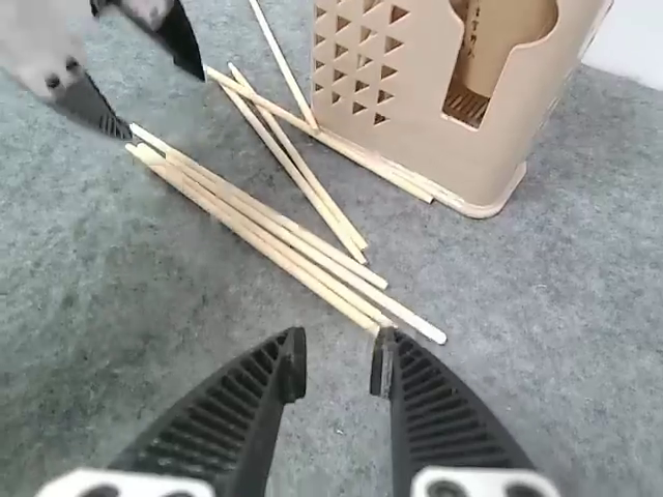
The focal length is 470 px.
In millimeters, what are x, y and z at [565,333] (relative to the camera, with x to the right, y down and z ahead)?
(116, 44, 242)

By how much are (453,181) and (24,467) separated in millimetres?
250

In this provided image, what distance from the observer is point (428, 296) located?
0.25m

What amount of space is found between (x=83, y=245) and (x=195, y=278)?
0.207 feet

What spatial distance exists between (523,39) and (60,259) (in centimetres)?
24.7

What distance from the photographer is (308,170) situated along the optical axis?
289 millimetres

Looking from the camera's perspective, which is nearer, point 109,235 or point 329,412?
point 329,412

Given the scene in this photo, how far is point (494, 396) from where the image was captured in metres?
0.22

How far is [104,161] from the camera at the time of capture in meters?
0.28

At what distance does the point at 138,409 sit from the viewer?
20.2cm

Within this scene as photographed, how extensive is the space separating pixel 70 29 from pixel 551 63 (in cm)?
19.5

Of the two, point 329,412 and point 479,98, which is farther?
point 479,98

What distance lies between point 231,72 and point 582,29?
243 millimetres

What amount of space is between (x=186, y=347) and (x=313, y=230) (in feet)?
0.31

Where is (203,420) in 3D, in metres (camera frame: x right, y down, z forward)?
(-0.026, 0.033, 0.089)

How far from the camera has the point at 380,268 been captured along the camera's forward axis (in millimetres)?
257

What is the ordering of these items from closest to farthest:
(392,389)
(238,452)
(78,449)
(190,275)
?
(238,452) → (392,389) → (78,449) → (190,275)

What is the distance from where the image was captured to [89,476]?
7.1cm

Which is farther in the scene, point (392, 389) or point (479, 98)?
point (479, 98)

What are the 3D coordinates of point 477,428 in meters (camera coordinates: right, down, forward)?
(0.026, 0.034, 0.089)

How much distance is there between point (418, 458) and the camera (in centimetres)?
8.3

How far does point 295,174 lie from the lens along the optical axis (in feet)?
0.94

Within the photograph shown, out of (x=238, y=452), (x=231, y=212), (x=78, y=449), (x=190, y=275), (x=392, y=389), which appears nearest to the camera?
(x=238, y=452)
